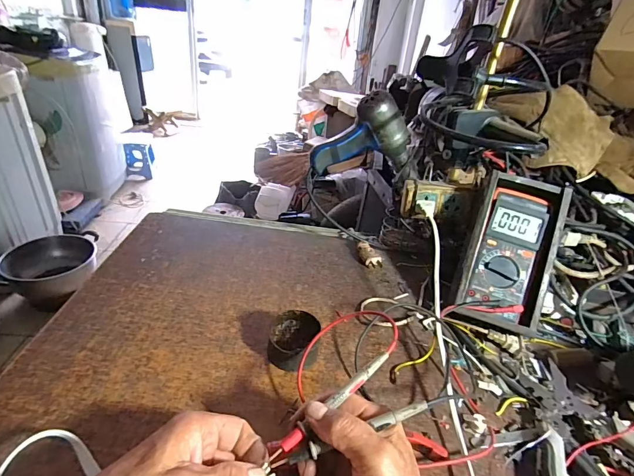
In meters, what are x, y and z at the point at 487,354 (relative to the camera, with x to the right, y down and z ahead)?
(0.215, 0.146, 0.474)

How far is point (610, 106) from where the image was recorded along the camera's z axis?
73.9 centimetres

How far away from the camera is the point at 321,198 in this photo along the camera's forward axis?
6.883ft

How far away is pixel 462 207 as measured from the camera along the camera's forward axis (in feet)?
1.888

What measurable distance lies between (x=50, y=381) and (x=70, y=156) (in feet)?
6.421

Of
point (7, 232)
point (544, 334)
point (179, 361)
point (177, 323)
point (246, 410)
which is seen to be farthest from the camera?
point (7, 232)

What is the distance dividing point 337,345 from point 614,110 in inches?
28.85

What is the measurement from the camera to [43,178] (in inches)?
66.21

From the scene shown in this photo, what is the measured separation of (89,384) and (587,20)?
152.2cm

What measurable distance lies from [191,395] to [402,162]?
451 mm

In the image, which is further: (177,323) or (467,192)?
(467,192)

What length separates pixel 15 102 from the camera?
147.3cm

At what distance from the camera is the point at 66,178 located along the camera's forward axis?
194.6 centimetres

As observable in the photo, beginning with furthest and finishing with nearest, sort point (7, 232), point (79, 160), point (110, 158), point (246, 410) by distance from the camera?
point (110, 158), point (79, 160), point (7, 232), point (246, 410)

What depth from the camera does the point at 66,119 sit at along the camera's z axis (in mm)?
1862

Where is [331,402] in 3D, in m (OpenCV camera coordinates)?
(0.011, 0.132, 0.301)

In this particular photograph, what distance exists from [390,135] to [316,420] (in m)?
0.416

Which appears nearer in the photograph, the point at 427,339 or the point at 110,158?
the point at 427,339

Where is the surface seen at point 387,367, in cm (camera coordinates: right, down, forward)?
(8.2, 15.1, 43.8)

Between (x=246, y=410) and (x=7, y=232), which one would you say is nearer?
(x=246, y=410)

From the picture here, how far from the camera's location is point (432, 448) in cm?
35.0

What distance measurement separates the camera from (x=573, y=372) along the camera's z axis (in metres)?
0.463

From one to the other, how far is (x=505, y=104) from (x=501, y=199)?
243mm
